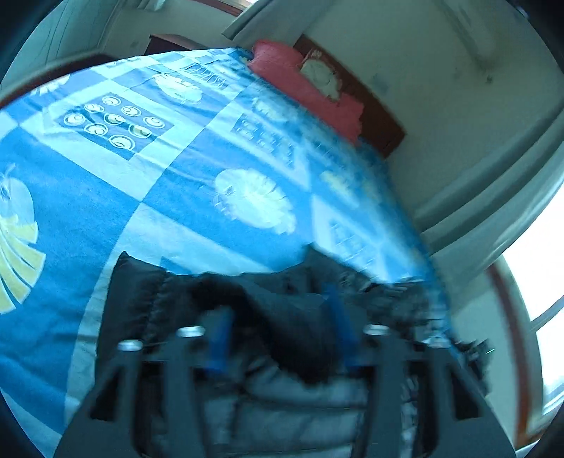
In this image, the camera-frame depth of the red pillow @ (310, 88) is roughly 974 mm.
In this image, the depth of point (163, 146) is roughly 237 mm.
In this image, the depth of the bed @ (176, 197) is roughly 212 mm.
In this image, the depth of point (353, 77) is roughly 1176 mm.
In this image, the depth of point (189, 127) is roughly 299 mm.
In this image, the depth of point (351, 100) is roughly 1198 mm.
